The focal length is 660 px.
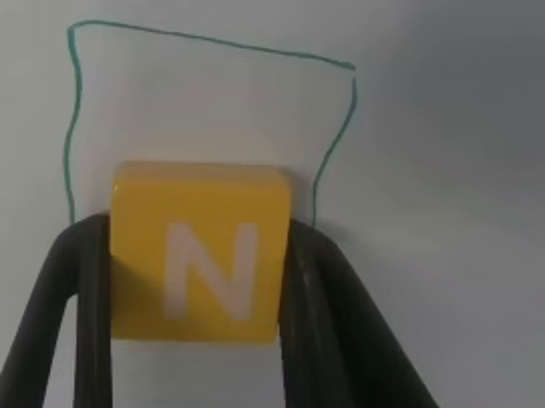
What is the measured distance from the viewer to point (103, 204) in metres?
0.121

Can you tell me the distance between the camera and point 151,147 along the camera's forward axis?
11.9 cm

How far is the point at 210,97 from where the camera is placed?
0.117m

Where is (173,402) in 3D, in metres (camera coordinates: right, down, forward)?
(-0.022, 0.044, 0.140)

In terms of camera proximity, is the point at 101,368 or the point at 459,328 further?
the point at 459,328

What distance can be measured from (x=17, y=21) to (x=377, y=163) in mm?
69

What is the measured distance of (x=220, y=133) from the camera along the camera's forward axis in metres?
0.120

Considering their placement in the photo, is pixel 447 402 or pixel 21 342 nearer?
pixel 21 342

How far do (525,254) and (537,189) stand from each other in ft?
0.044

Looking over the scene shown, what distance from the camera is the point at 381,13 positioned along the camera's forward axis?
0.117 meters

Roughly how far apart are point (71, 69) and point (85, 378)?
0.180 ft

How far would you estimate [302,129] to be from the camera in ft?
0.401

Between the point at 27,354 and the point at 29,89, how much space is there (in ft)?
0.158

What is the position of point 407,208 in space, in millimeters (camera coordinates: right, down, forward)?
(25, 1, 132)

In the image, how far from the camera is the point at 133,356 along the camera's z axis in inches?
5.28

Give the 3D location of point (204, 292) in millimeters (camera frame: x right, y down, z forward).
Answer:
(-12, 16, 115)

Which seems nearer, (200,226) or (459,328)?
(200,226)

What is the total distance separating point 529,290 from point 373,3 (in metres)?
0.067

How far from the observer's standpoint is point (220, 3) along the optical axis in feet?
0.367

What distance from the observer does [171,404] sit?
0.460ft

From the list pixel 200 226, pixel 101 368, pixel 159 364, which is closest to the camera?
pixel 101 368

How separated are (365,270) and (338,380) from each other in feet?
0.158

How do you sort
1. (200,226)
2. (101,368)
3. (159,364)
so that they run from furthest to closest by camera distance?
(159,364)
(200,226)
(101,368)
